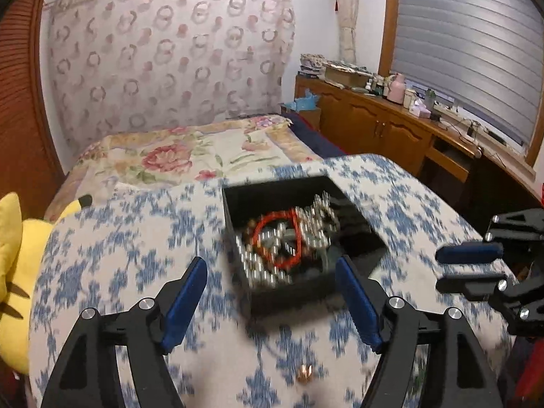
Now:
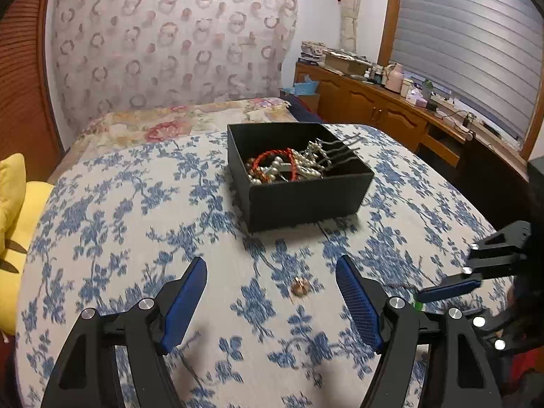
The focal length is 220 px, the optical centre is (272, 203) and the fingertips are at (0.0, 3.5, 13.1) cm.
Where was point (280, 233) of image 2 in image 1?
[284, 316]
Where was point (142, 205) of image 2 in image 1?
[137, 279]
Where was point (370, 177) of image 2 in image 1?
[383, 251]
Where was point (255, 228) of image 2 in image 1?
[257, 314]
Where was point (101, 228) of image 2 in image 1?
[98, 303]
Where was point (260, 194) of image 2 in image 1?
[260, 290]
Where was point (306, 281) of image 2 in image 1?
[311, 368]
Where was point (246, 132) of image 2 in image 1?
[241, 196]
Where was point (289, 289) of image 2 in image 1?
[294, 377]
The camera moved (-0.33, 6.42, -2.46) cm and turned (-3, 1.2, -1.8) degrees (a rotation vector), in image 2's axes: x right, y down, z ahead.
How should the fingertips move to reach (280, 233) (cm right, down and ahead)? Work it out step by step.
In image 1: (284, 316)
Lens distortion: too large to triangulate
Depth ≈ 21.0 cm
Right of the camera = (x − centre x) × depth / focal length = (280 − 272) × 21.0 / 220 = 0.8 cm
Down from the camera = (y − centre y) × depth / focal length = (233 − 203) × 21.0 / 220 = 2.9 cm
Offset = (right, down, depth) − fingertips = (0.8, 2.9, 21.0) − (0.0, 3.5, 13.1) = (0.8, -0.6, 7.9) cm
Between the fingers? no
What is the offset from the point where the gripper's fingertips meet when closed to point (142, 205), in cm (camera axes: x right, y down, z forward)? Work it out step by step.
In image 1: (137, 279)
Lens distortion: too large to triangulate
Depth ≈ 21.7 cm
Right of the camera ≈ -14.5 cm
Down from the camera ≈ 0.2 cm
Offset = (right, down, depth) − fingertips = (-14.5, 0.2, 21.7) − (0.0, 3.5, 13.1) = (-14.5, -3.3, 8.6) cm
Between the fingers? no
